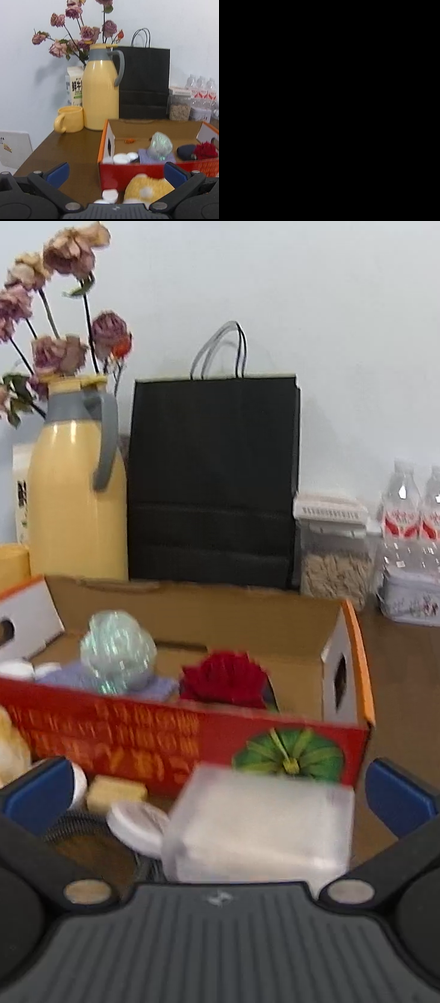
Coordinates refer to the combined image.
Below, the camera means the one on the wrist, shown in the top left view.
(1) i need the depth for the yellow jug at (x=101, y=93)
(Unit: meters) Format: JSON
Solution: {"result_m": 0.496}
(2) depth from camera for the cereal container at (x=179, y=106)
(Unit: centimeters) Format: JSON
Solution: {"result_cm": 62.6}
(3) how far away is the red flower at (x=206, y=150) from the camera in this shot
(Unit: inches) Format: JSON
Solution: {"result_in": 11.2}
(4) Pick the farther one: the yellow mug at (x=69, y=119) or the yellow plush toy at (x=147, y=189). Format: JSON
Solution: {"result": "yellow mug"}
